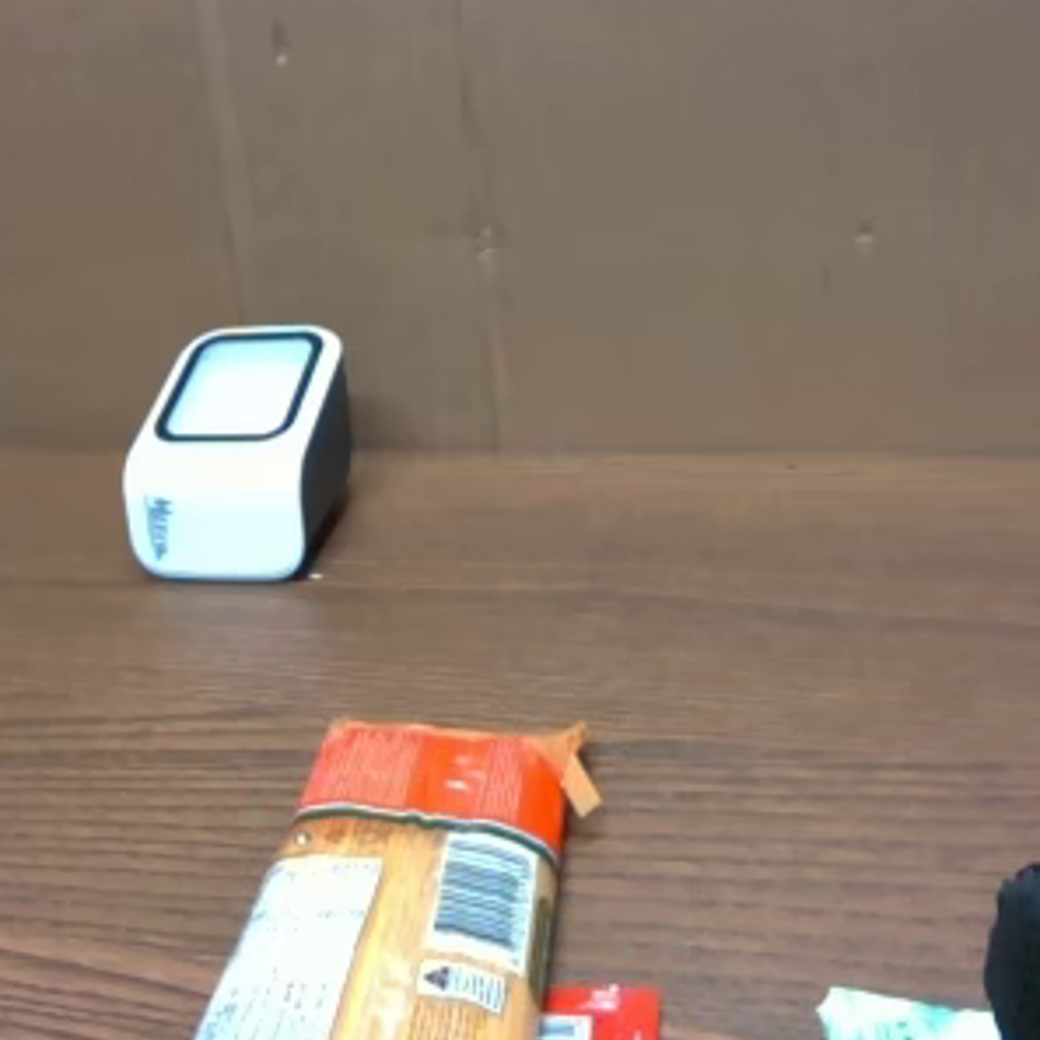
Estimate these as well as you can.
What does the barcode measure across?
It measures about 25 millimetres.
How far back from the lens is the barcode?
The depth is 309 millimetres.
